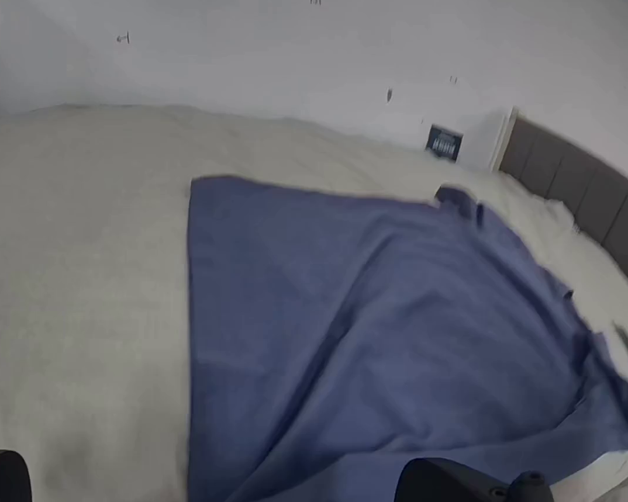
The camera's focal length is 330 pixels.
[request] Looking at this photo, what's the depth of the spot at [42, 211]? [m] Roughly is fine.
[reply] 0.31 meters
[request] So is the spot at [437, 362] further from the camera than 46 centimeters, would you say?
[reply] no
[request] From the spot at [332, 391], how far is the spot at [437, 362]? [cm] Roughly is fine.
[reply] 12 centimeters
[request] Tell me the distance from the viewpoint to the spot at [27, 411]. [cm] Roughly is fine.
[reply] 13 centimeters
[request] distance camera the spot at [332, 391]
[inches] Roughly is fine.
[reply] 9 inches
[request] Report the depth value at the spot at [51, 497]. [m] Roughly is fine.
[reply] 0.10 meters
